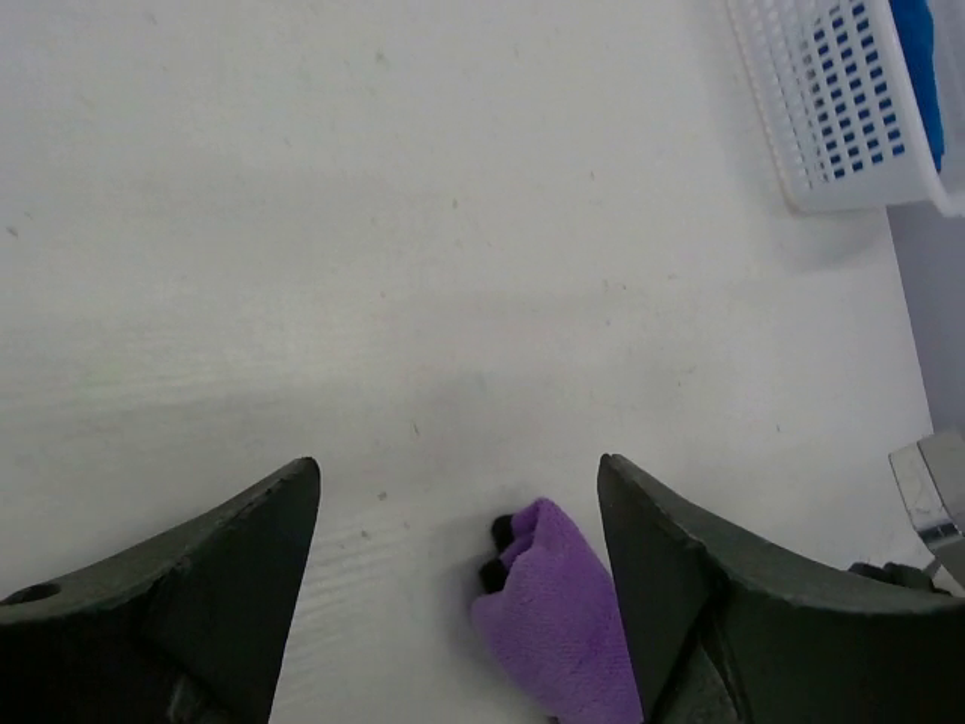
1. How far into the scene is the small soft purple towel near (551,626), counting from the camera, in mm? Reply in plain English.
Estimated at 211 millimeters.
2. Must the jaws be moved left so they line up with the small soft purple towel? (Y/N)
N
